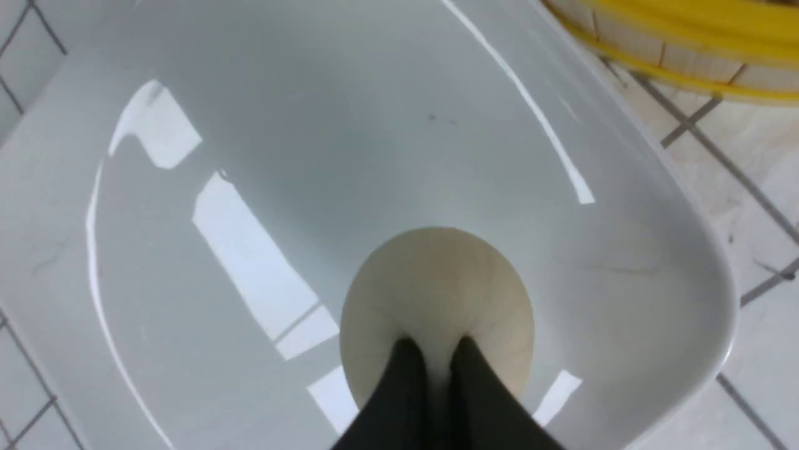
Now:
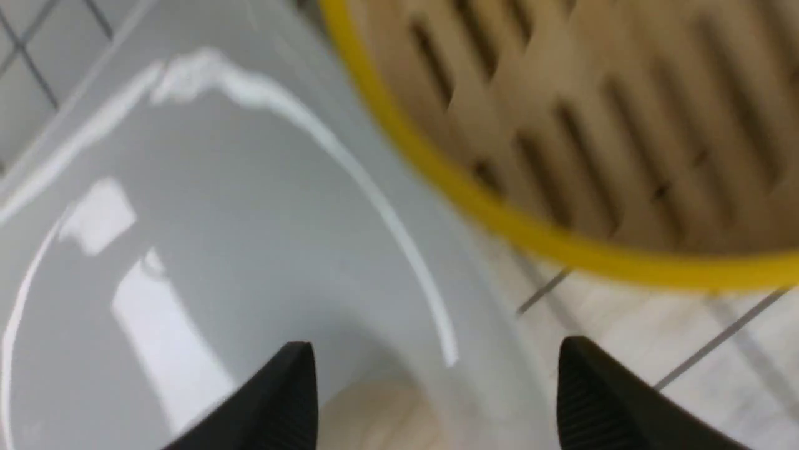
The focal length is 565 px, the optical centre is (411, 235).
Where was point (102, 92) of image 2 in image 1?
out of view
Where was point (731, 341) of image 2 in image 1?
out of view
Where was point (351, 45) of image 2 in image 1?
out of view
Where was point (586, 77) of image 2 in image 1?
out of view
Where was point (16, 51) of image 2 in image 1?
out of view
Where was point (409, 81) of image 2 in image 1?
out of view
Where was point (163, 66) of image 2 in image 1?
out of view
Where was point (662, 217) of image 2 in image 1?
out of view
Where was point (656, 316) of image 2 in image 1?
out of view
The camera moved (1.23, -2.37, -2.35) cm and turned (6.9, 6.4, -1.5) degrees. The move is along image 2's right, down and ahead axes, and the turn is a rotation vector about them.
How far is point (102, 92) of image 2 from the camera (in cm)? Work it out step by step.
Match in image 1: out of view, so can't triangulate
Depth by eye ≈ 24.0 cm
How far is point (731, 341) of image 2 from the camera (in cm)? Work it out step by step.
Match in image 1: out of view, so can't triangulate
Depth by eye ≈ 18.8 cm
